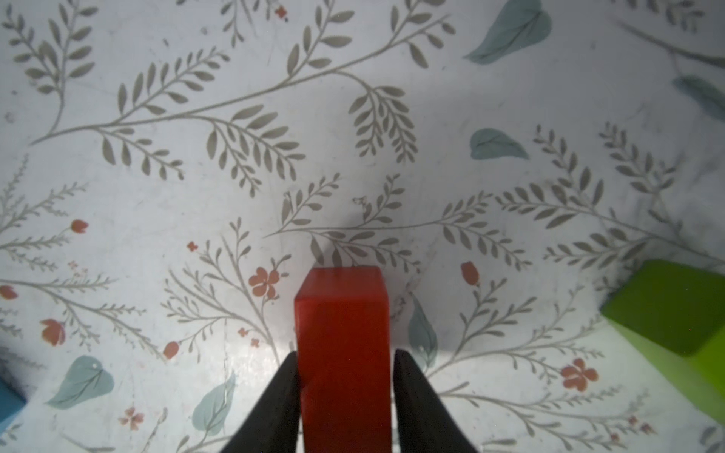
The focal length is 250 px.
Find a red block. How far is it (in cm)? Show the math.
Position in the image: (341, 301)
Opposite edges: (297, 361), (390, 359)
Apparent span = sqrt((390 - 297)**2 + (361 - 359)**2) = 93 px
Physical span ~ 2.8 cm
Distance from the camera = focal length * physical span / apparent span = 250 * 2.8 / 93 = 7.5 cm
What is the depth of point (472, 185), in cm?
10.2
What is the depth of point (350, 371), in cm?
7.7
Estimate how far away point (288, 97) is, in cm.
10.0
